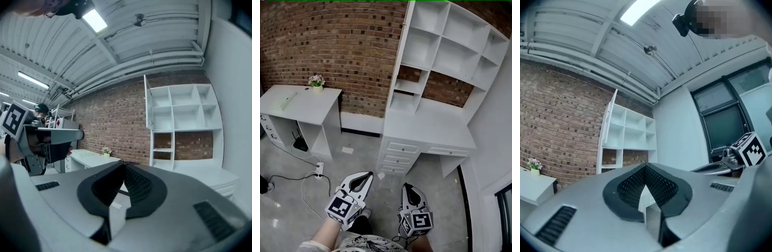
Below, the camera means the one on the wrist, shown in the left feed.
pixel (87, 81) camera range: 1.7 m
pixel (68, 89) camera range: 2.3 m
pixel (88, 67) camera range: 1.6 m
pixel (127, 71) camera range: 1.4 m
